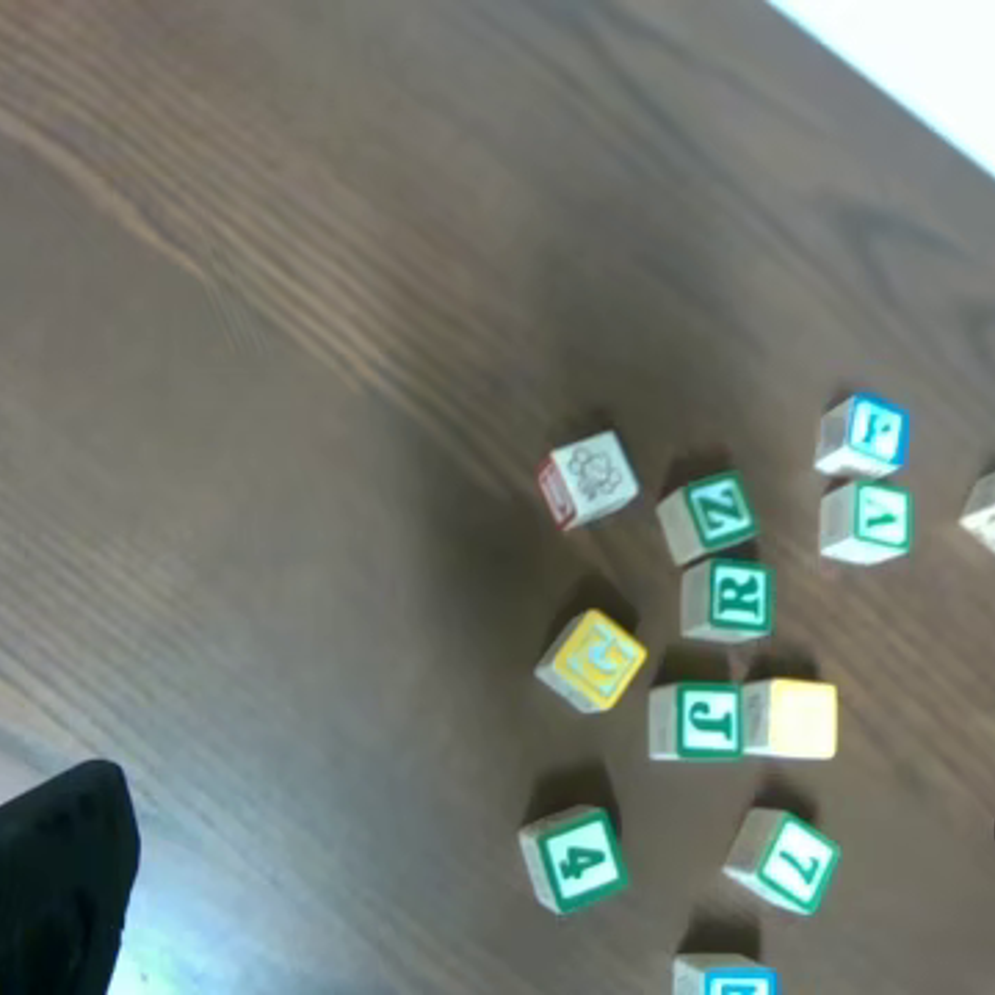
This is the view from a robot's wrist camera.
> From fingertips to the block at x=595, y=659, what's the distance? Use cm.
The gap is 26.6 centimeters.
> Find the distance between the blue-edged cube at x=866, y=427 and the camera. Use cm.
42.4 centimeters.
> If the gripper moves 40 centimeters in the direction it points, is it still short of the small cube at x=780, y=858, or not? (Y/N)
N
> Should the hand be moved left or right to match up with the blue-edged cube at x=866, y=427?
My answer: right.
> image from the wrist: is it up or down to get on the small cube at x=780, y=858
That's a move down.
> To center the gripper on the small cube at x=780, y=858, go left or right?
Right, as far as I can tell.
